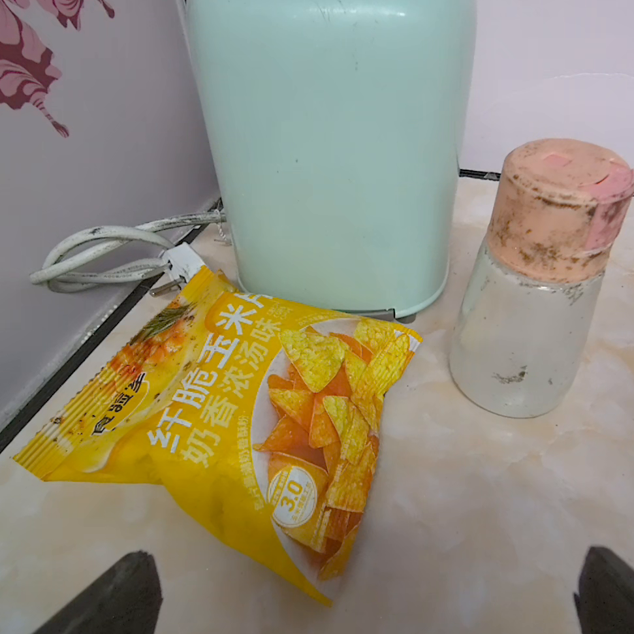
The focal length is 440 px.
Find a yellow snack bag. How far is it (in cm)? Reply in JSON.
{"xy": [231, 409], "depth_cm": 17.4}
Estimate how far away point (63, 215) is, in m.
0.29
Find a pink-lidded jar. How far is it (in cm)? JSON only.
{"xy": [566, 187], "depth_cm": 15.3}
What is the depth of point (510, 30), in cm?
35.8
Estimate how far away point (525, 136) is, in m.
0.40
